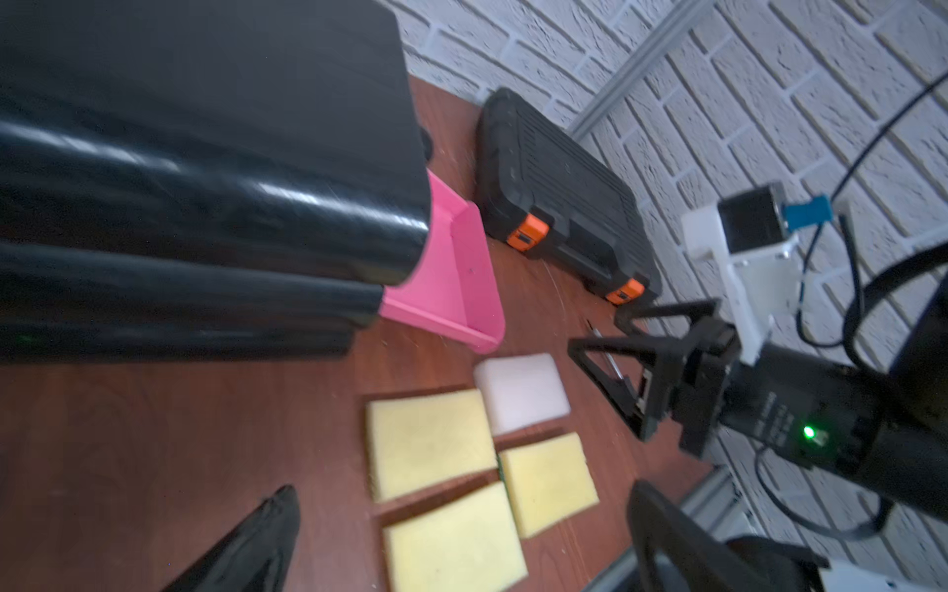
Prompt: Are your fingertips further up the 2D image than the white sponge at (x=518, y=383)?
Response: no

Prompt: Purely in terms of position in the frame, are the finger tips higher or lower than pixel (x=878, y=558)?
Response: higher

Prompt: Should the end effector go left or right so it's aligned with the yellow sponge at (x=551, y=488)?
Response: right

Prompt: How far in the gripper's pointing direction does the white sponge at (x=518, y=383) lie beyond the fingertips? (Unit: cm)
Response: 22.6

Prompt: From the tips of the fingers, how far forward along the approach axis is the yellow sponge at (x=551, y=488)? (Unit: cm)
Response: 15.9

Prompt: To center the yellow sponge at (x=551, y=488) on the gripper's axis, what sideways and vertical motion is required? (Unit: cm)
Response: 8.5 right / 21.7 down

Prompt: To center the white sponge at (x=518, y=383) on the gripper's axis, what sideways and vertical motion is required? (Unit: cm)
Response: 5.7 right / 14.8 down

